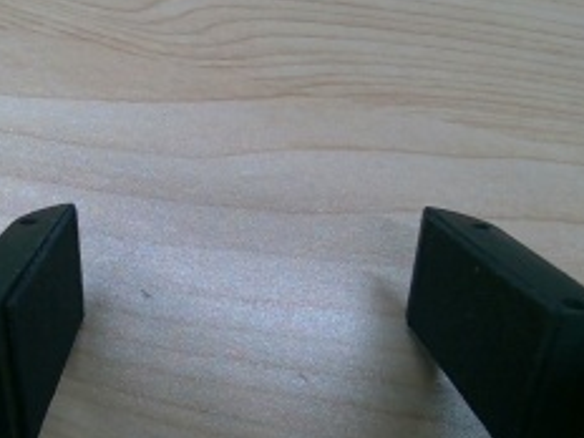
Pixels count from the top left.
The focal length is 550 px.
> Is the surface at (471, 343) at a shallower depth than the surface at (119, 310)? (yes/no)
yes
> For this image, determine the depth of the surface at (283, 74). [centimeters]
14.0
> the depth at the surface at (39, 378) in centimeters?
6.9
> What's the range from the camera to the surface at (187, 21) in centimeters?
14.4
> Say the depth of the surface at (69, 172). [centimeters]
11.7
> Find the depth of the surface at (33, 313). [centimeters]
6.7
